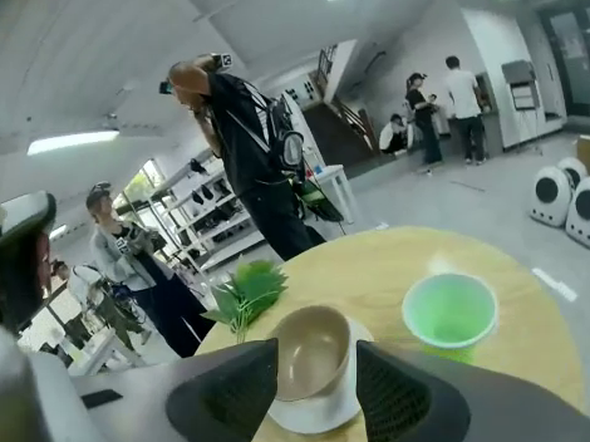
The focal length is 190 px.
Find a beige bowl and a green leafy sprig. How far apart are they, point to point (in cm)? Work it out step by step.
Beige bowl: at (313, 345), depth: about 22.6 cm
Green leafy sprig: at (246, 288), depth: about 34.1 cm
Gap in the image plane: about 13.9 cm
Depth gap = 34.1 - 22.6 = 11.5 cm
Total distance = sqrt(gap in the image plane^2 + depth gap^2) = sqrt(13.9^2 + 11.5^2) = 18.0 cm
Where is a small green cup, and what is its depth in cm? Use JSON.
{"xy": [450, 308], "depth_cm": 15.4}
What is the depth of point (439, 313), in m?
0.16
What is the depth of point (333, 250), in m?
0.45
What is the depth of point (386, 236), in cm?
39.0
